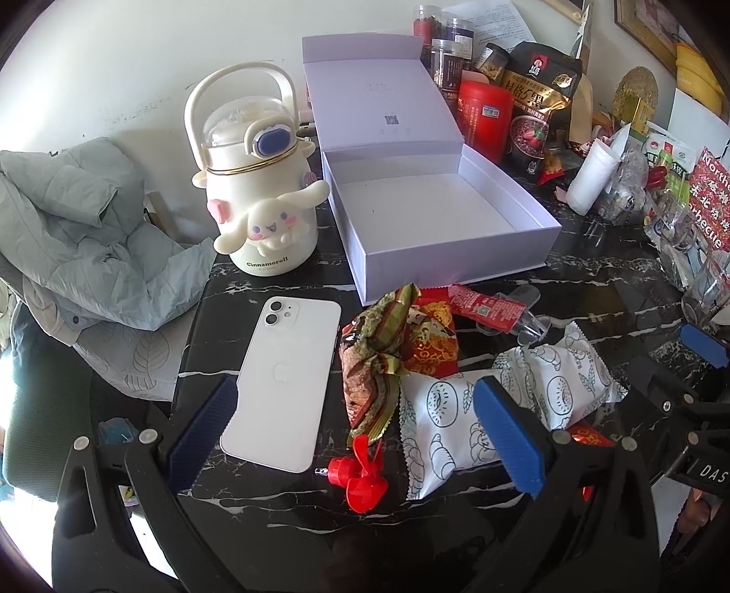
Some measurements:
farther object (point (x=209, y=219) | point (x=505, y=122)) ... point (x=209, y=219)
farther object (point (x=412, y=241) | point (x=302, y=158)) ... point (x=412, y=241)
farther object (point (x=489, y=357) | point (x=401, y=137)) ... point (x=401, y=137)
point (x=401, y=137) to point (x=505, y=122) dist (centimetres) ... 21.0
